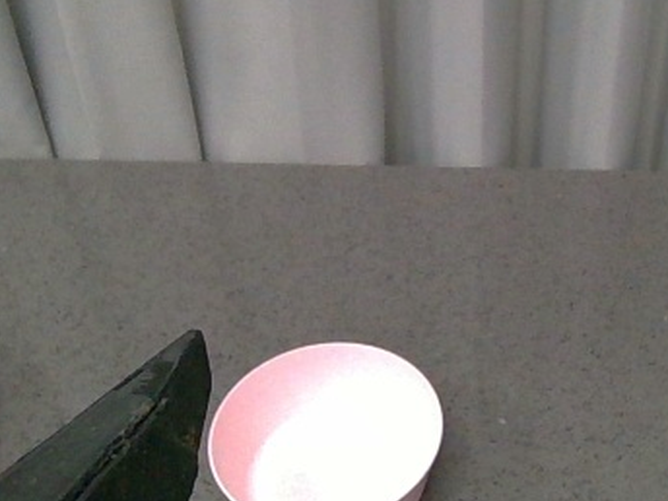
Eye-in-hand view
1. Tell me how to nudge the arm so it's aiming right at the bowl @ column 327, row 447. Measure in centimetres. Count right and up as positive.
[-7.9, -29.1]
